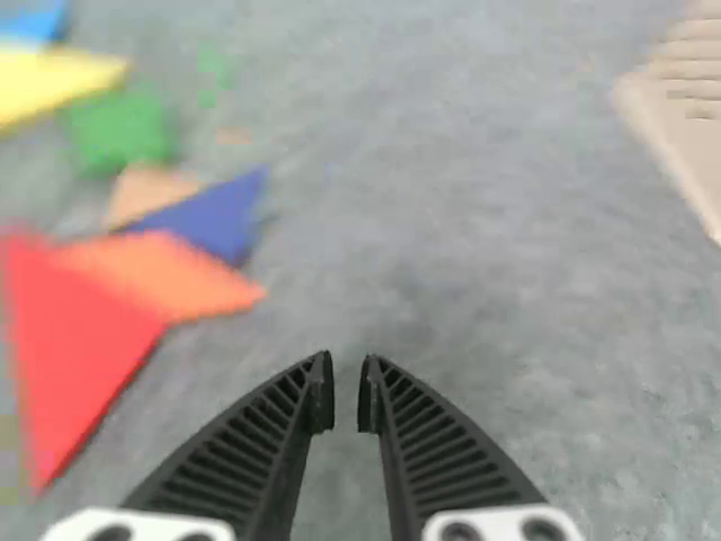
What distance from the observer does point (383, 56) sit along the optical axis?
29.4 centimetres

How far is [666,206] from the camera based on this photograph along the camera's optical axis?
31.1 centimetres

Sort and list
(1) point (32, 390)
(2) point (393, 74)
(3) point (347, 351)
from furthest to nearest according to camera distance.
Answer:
1. (2) point (393, 74)
2. (3) point (347, 351)
3. (1) point (32, 390)

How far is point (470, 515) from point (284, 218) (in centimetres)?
17.3

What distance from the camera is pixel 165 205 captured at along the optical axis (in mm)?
211

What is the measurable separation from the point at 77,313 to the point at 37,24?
150mm

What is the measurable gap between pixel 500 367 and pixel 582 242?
0.312ft

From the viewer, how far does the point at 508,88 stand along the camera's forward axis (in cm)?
31.4

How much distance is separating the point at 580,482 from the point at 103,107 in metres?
0.26

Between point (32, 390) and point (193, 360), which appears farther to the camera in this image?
point (193, 360)

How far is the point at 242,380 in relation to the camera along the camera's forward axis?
0.19 meters

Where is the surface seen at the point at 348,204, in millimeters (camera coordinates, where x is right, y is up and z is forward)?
(-10, 32, 241)

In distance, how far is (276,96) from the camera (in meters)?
0.26

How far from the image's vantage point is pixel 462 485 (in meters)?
0.08

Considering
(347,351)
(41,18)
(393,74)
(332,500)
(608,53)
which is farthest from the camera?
(608,53)

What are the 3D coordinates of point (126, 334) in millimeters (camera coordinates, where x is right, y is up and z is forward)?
(-87, -22, 181)

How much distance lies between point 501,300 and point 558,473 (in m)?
0.08

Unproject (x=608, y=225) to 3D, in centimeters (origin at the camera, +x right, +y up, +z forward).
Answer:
(13.5, 2.6, 28.9)

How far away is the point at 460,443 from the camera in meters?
0.09

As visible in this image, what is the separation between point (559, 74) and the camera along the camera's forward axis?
1.101 feet

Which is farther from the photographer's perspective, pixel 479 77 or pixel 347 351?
pixel 479 77

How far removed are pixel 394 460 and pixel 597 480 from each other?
0.560 ft

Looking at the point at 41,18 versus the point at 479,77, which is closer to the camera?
the point at 41,18
